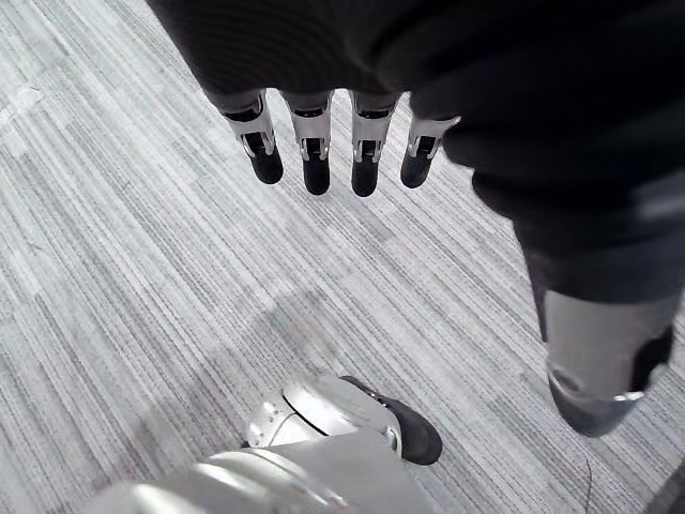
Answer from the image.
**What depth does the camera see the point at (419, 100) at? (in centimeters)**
About 6.9 centimeters from the camera.

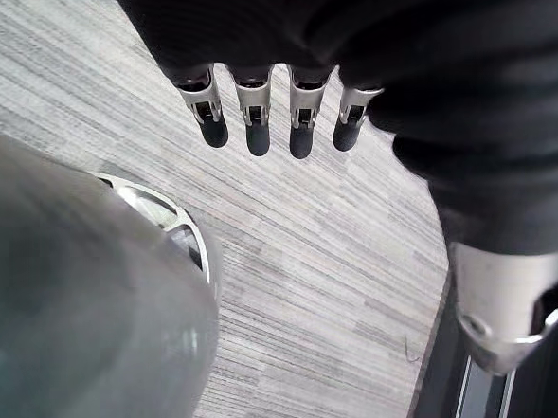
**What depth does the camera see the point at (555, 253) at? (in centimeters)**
About 6.9 centimeters from the camera.

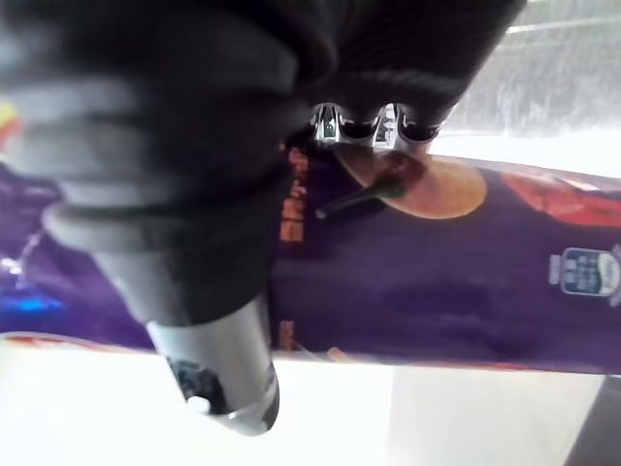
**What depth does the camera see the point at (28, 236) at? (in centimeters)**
About 8.0 centimeters from the camera.

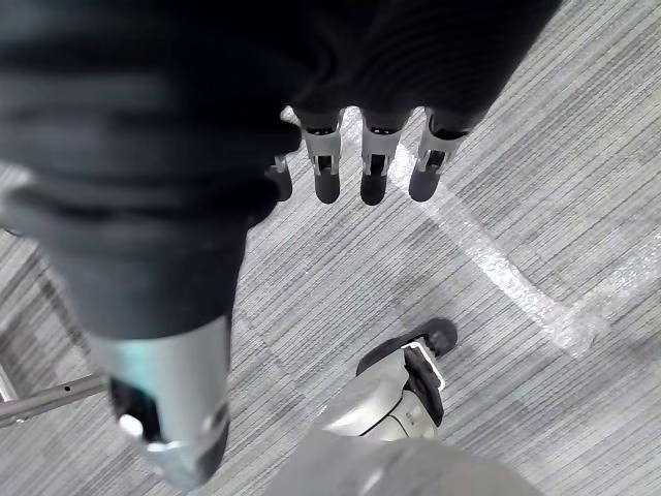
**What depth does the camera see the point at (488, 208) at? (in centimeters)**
About 52.2 centimeters from the camera.

